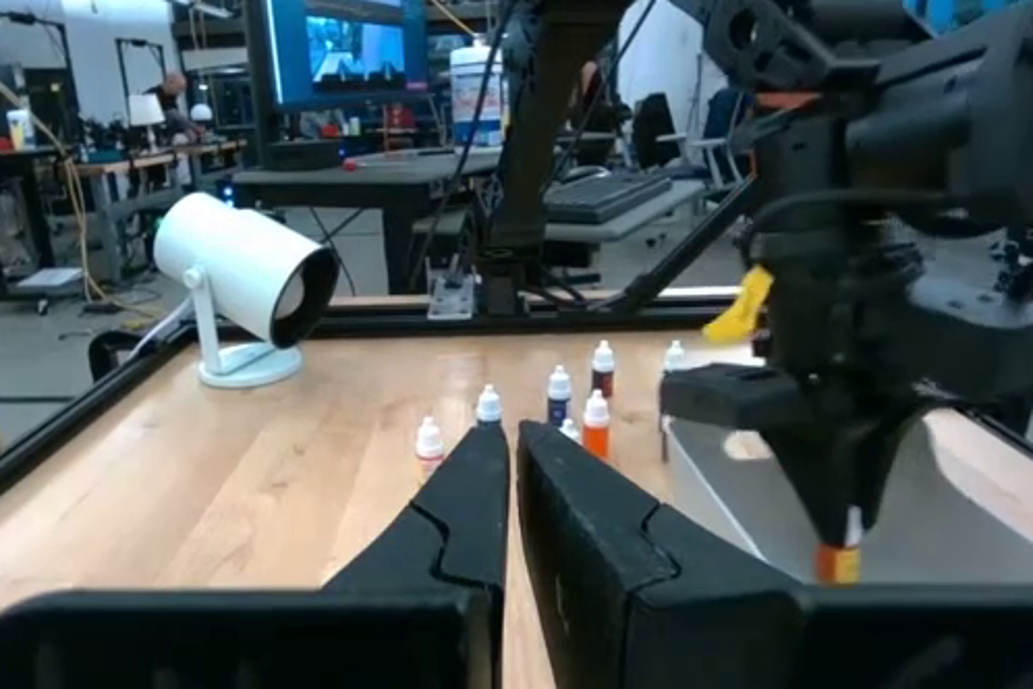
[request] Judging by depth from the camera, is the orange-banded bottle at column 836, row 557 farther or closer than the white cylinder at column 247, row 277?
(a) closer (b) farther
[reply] (a) closer
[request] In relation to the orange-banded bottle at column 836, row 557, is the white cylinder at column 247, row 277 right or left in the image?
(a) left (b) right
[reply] (a) left
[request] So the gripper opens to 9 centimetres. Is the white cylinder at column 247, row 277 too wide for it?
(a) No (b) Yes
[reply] (b) Yes
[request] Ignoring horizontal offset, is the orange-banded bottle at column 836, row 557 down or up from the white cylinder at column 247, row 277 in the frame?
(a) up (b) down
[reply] (b) down
